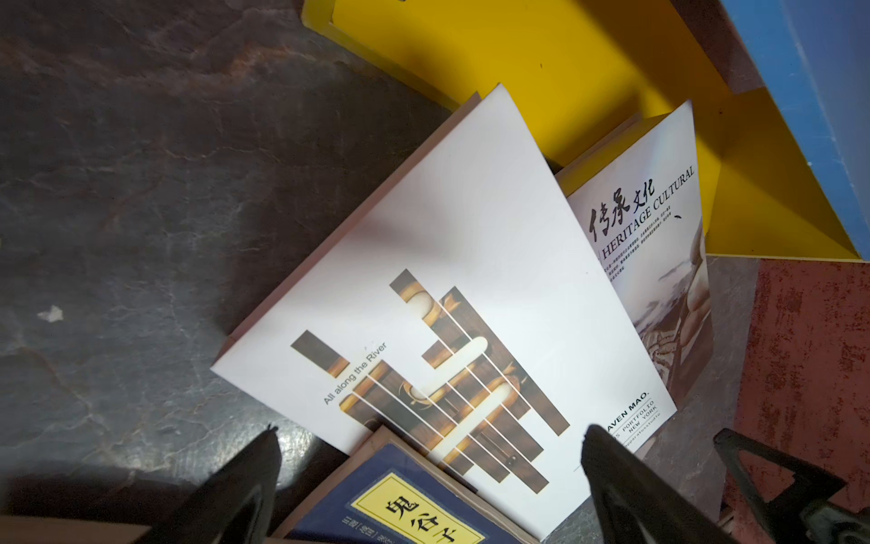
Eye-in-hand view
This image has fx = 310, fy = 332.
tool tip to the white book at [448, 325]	75 mm
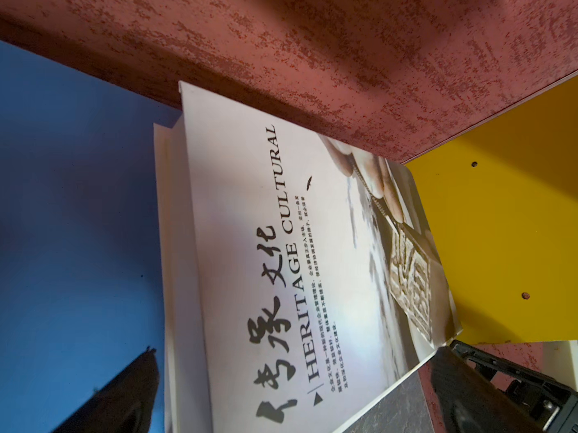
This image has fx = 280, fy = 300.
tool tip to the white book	54 mm
